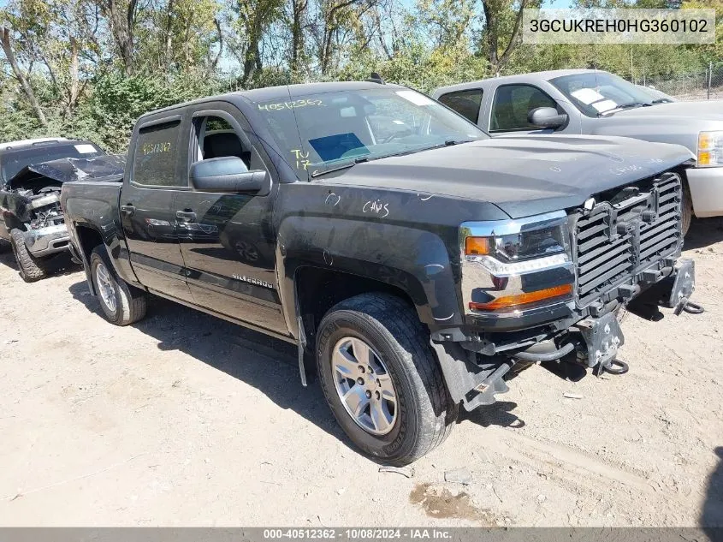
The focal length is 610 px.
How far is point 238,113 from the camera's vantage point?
371 cm

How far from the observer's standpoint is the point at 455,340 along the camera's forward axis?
2.63 m

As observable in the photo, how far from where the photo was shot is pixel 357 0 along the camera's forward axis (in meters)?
24.3

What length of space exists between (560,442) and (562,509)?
1.80ft

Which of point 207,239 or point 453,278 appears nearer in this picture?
point 453,278

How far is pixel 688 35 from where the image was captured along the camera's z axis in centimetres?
3466

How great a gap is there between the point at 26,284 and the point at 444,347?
780 cm

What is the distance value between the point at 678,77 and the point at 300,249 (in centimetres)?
2663

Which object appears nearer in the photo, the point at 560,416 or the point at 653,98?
the point at 560,416

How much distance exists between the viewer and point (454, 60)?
23.8 meters

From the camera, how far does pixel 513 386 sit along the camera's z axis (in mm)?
3844

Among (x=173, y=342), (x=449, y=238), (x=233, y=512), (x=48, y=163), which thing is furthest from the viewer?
(x=48, y=163)

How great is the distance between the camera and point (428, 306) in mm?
2645

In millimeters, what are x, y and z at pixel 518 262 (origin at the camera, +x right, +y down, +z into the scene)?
(651, -35, 2504)

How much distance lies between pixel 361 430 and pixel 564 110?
4520 millimetres

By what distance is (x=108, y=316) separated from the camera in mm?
6211

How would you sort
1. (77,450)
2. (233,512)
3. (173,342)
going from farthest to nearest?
(173,342)
(77,450)
(233,512)

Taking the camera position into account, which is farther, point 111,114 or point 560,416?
point 111,114

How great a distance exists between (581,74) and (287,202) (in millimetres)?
4896

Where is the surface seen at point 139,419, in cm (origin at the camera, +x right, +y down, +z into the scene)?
(-151, 100, 411)

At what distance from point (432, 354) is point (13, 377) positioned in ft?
13.1

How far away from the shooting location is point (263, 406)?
4.04 m

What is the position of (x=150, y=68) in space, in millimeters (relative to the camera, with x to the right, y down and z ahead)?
(-8098, -7770, 23203)
